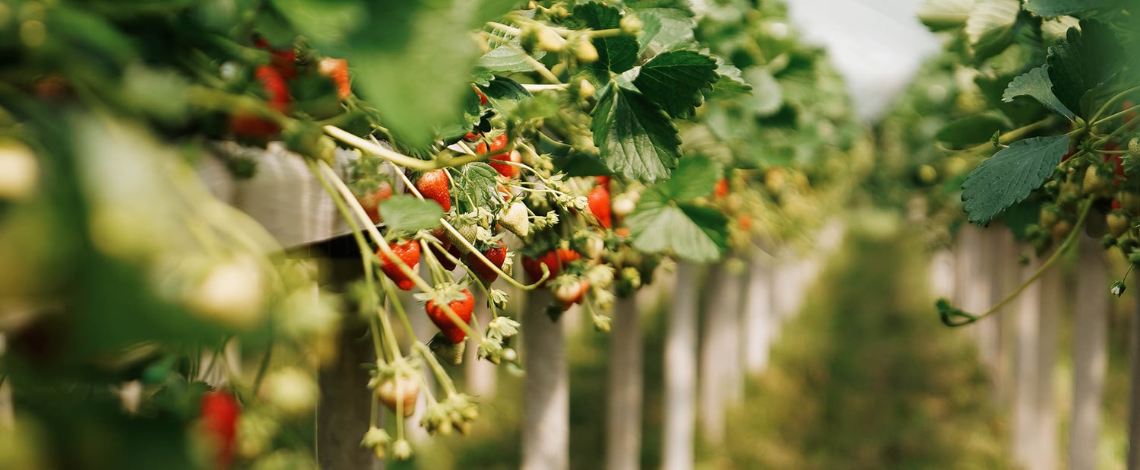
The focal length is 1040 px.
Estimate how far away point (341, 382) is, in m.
0.718
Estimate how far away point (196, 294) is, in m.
0.335
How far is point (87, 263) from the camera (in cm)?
32.6
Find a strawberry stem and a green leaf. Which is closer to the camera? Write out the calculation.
Strawberry stem: pixel (1024, 285), depth ≈ 72.1 cm
Green leaf: pixel (1010, 176), depth ≈ 63.5 cm
Comparison: 63.5 < 72.1
Closer to the camera: green leaf
